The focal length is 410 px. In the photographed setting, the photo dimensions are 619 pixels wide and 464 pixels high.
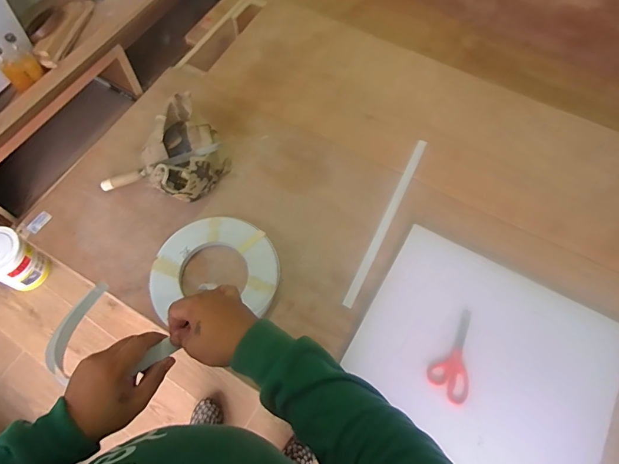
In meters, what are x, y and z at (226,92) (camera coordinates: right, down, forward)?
(-0.229, -0.383, 1.112)

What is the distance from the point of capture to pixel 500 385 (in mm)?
767

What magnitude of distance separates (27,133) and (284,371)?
1.441m

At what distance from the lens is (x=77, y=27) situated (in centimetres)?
143.7

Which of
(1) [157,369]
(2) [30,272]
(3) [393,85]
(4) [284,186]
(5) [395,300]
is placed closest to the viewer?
(1) [157,369]

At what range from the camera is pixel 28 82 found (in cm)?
137.4

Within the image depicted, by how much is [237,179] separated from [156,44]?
120.9 cm

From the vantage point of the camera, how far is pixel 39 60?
1.343m

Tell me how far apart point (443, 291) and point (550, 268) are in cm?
29.7

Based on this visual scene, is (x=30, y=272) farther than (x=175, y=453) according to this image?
Yes

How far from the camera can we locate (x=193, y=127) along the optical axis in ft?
2.947

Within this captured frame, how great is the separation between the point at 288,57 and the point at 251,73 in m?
0.122

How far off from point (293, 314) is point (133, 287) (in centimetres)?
35.0

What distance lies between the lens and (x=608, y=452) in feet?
2.504

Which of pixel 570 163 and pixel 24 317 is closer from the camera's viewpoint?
pixel 570 163

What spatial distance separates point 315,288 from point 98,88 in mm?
1390

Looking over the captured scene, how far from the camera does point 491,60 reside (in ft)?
5.611

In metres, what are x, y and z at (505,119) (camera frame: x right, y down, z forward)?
(0.492, -0.283, 1.063)

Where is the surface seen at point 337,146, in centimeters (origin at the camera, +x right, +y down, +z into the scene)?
(7.1, -21.9, 106.2)

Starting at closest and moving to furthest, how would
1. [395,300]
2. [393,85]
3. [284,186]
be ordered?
[395,300]
[284,186]
[393,85]

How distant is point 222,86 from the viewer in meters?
1.118

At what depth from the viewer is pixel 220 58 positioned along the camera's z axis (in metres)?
1.171
